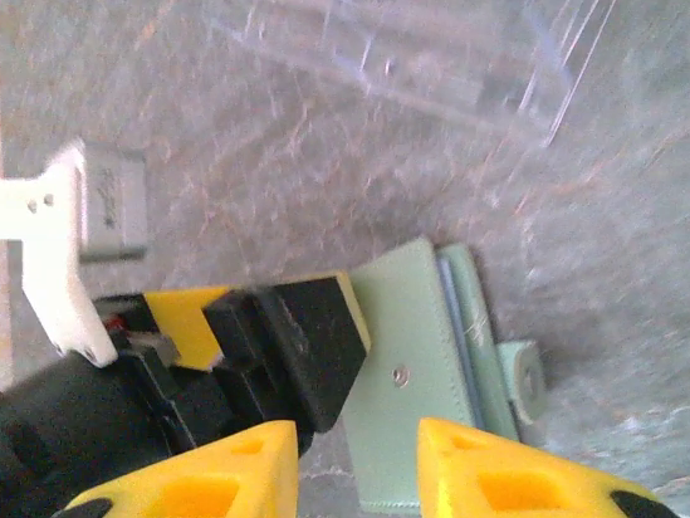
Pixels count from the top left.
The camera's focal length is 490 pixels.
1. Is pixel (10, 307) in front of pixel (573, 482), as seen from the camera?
no
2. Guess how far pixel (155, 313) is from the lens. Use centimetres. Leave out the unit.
20.4
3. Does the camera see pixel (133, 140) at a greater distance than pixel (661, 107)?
yes
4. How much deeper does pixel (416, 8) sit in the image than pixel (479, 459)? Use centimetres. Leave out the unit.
14.0
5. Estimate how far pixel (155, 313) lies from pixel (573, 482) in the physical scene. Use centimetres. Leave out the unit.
17.7
